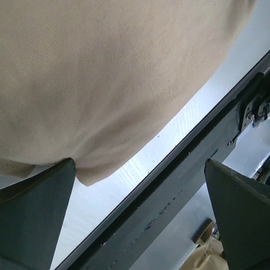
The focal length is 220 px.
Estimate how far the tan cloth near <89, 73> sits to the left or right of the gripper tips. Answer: left by 1.0 inches
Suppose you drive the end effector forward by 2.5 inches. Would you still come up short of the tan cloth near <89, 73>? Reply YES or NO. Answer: NO
